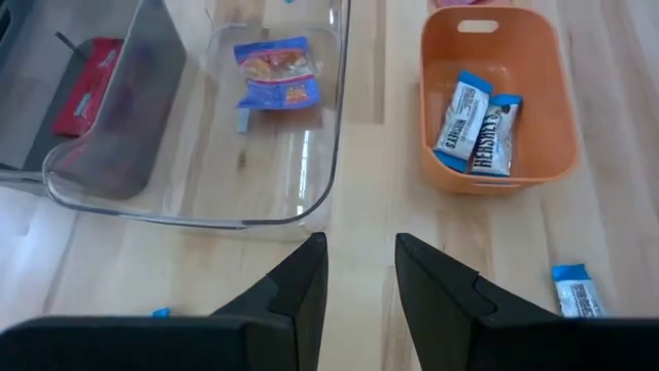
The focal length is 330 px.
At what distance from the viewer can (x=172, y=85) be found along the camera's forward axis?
32.2 centimetres

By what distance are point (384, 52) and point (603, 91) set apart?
210 mm

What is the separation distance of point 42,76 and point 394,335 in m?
0.42

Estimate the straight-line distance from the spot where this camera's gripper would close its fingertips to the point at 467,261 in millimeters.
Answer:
187

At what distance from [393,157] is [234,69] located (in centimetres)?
18.4

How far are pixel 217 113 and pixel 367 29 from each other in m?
0.18

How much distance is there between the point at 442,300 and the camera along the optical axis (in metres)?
0.07

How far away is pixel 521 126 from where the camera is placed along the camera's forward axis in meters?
0.29

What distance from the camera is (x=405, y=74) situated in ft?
1.07

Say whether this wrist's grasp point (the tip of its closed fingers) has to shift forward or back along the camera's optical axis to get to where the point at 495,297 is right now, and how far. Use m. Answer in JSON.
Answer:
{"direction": "back", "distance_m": 0.045}

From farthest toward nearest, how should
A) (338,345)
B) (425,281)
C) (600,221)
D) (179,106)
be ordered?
1. (179,106)
2. (600,221)
3. (338,345)
4. (425,281)

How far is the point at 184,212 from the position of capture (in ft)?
0.94

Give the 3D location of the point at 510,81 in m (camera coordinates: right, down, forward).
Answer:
(0.166, -0.100, 0.309)

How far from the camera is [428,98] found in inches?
12.29

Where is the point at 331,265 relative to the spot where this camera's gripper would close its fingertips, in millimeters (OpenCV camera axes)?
(-11, 42, 159)

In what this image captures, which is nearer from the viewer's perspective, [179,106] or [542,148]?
[542,148]

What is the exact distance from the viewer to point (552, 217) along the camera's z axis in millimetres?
273

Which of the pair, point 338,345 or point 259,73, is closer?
point 338,345

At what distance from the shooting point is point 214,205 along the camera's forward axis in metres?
0.29

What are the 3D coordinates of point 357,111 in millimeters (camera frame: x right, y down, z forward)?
(24, -72, 315)

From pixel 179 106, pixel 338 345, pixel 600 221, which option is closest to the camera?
pixel 338 345

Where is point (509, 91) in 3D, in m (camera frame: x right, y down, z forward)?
(0.164, -0.090, 0.308)

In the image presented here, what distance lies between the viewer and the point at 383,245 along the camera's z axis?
271 millimetres

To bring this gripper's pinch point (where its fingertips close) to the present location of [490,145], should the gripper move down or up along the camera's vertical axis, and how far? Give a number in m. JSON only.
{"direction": "up", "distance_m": 0.055}

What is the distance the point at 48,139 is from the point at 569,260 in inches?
18.52

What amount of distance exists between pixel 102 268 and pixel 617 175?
442 mm
